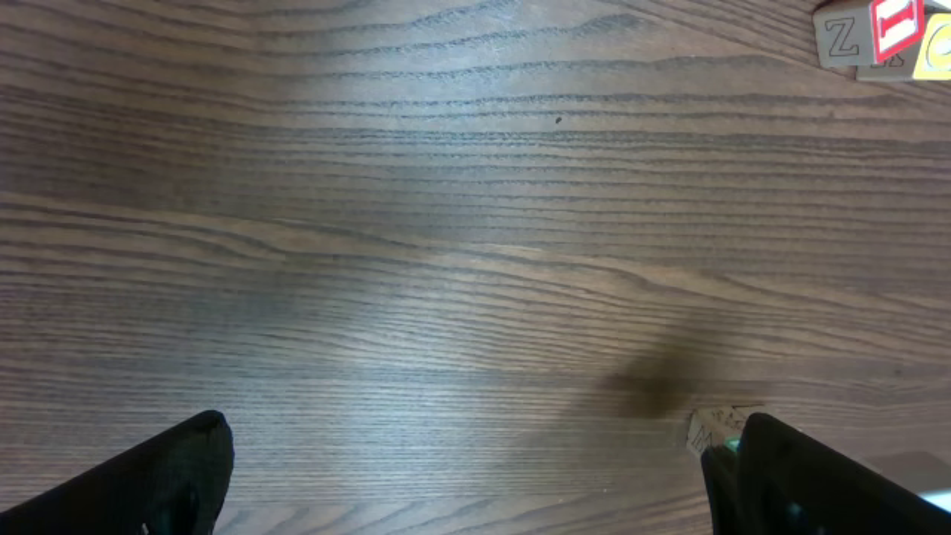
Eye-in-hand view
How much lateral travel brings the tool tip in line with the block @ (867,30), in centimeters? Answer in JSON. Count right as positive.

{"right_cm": 18.7}

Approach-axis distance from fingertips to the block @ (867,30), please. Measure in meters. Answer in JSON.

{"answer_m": 0.186}

